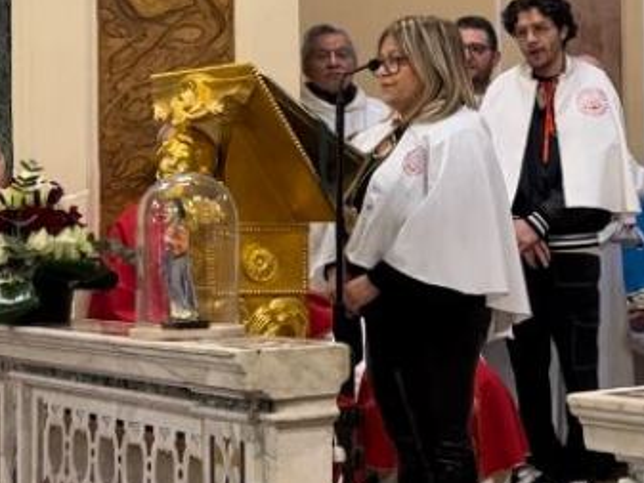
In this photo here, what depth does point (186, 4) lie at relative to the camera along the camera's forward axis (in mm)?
6824

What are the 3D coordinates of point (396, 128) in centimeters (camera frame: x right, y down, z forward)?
(19, -29, 486)

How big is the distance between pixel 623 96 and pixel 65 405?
561cm

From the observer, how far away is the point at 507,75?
7137 mm

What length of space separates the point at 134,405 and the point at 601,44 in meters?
5.74

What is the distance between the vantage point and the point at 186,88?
177 inches

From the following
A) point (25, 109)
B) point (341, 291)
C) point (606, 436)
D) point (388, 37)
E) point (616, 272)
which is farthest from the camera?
point (616, 272)

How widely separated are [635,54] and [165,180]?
5730 millimetres

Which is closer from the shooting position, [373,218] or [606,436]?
[606,436]

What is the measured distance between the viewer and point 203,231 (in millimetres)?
4064

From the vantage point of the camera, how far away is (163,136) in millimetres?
4518

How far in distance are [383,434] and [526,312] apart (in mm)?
1324

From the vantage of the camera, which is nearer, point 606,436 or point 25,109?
point 606,436

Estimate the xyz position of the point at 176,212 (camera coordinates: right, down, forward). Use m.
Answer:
(-0.31, -0.06, 4.06)

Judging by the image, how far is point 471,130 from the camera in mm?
4765

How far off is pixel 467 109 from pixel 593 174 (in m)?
2.09

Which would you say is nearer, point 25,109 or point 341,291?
point 341,291

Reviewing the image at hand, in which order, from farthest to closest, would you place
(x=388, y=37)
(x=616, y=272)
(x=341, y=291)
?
(x=616, y=272)
(x=388, y=37)
(x=341, y=291)

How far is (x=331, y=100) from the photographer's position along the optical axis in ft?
23.3

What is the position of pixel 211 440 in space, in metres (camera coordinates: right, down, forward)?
(-0.21, 0.38, 3.66)

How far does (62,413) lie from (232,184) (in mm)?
679

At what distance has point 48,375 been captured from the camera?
4.36 metres

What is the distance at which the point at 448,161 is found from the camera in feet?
15.5
